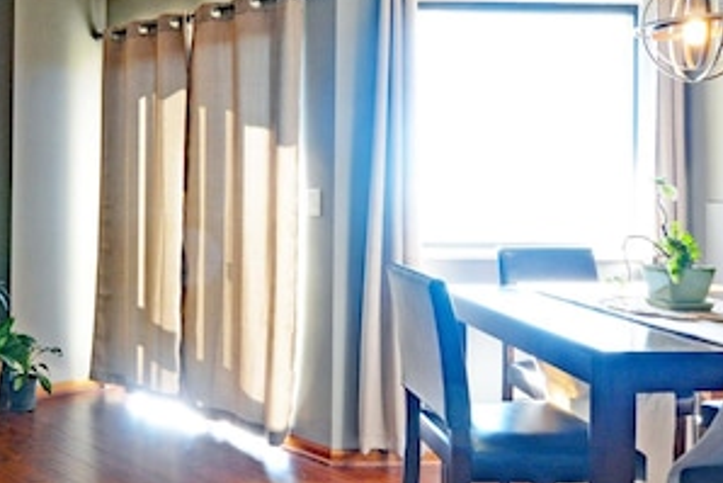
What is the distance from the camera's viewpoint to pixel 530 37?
160 inches

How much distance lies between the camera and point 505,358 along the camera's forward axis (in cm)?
328

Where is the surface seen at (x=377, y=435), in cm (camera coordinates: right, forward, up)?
(6, 373, -82)

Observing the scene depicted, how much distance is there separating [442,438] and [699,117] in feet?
7.82

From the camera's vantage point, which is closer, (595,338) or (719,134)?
(595,338)

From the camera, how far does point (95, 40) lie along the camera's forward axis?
477cm

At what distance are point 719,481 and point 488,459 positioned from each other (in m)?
0.48

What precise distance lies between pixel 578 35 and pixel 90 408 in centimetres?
305

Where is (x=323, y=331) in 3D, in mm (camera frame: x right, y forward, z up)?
(-175, 3832, -393)

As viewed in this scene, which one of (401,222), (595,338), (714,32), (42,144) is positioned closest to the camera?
(595,338)

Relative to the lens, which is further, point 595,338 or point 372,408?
point 372,408

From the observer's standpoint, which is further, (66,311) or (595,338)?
(66,311)

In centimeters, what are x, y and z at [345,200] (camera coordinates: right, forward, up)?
(-8, 376, 18)

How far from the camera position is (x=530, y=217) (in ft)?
13.5

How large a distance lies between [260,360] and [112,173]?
56.3 inches

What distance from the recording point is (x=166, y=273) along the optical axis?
4.36m

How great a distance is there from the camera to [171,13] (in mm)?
4392

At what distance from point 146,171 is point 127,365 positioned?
41.6 inches

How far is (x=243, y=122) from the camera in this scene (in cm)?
398

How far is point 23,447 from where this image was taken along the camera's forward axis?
3732 mm

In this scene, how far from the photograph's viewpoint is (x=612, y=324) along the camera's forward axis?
220 centimetres

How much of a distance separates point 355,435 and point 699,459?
6.68 ft

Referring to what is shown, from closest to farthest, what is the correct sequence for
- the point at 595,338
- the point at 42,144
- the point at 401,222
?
the point at 595,338 → the point at 401,222 → the point at 42,144
